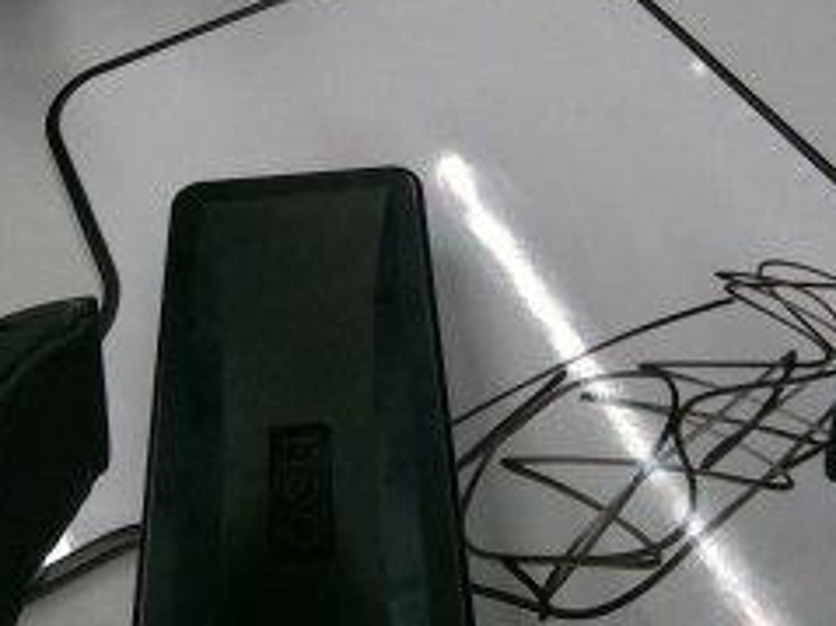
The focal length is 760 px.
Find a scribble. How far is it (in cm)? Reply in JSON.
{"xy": [659, 438], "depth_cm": 14.9}
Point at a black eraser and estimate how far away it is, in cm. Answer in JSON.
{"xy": [302, 438], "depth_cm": 12.2}
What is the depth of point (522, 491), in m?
0.145
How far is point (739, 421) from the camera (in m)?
0.150
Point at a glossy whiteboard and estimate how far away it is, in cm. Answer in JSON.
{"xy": [627, 92], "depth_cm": 19.5}
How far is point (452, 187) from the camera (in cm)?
18.3
